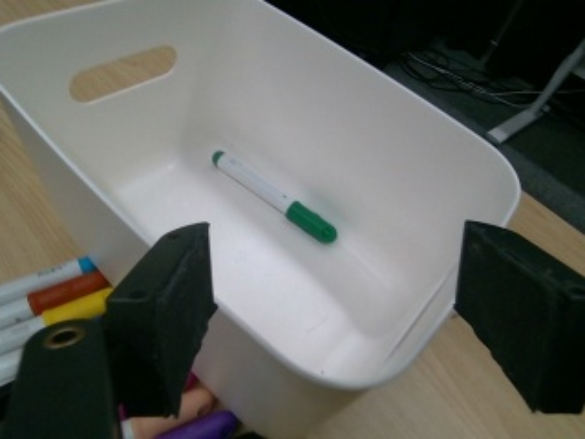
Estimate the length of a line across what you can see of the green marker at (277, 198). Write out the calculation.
Real span ≈ 13.3 cm
Endpoints: (216, 154), (333, 239)
Span in pixels = √((333 − 216)² + (239 − 154)²) = 145 px
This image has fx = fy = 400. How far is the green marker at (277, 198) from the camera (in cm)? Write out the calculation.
Depth = focal length × real span ÷ span in pixels = 400 × 13.3 ÷ 145 = 36.7 cm
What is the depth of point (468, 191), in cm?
24.3
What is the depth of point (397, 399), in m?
0.277
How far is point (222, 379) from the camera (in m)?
0.201
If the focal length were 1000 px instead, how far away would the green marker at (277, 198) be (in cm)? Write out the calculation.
Depth = focal length × real span ÷ span in pixels = 1000 × 13.3 ÷ 145 = 91.7 cm
